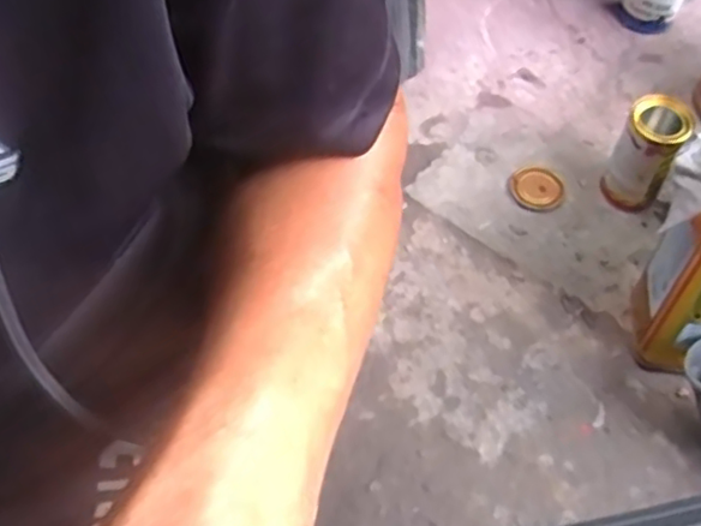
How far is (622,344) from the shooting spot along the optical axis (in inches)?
29.92

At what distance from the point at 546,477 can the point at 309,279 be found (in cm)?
52.4

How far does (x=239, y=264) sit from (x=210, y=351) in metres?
0.048

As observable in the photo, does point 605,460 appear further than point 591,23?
No

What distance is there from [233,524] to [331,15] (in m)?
0.173

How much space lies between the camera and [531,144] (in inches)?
35.96

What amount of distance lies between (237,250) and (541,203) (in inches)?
24.97

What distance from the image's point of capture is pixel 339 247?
287mm

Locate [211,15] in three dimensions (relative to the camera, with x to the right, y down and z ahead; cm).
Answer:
(-4.4, -8.0, 23.5)

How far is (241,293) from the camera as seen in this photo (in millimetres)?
263

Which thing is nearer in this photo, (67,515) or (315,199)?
(315,199)

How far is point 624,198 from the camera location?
2.767 feet

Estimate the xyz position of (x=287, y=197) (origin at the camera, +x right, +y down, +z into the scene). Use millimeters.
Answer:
(-25, -27, 296)

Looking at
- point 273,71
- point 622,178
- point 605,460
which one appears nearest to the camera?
point 273,71

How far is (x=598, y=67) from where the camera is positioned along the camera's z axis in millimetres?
983

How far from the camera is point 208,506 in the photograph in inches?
7.62

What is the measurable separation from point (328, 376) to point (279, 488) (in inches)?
1.87

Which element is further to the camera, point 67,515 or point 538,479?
point 538,479

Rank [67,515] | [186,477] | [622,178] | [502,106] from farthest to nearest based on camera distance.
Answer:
[502,106]
[622,178]
[67,515]
[186,477]

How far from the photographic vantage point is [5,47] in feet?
0.641

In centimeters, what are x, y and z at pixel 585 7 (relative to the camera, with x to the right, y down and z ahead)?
(36.0, -39.1, 106.9)

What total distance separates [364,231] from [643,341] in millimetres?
550

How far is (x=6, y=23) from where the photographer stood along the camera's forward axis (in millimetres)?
192
